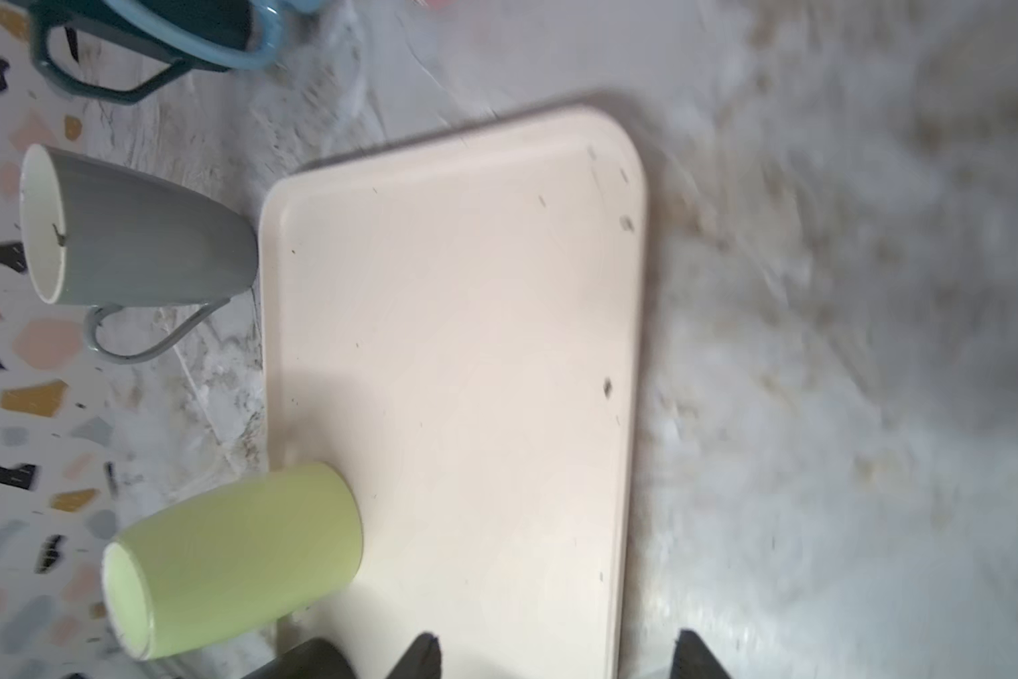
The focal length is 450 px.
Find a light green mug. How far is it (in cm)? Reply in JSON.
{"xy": [259, 545], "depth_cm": 24.0}
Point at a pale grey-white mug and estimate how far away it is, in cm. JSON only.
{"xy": [130, 241], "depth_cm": 26.0}
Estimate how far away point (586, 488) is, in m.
0.198
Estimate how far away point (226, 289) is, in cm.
32.3
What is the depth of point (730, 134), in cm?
15.9
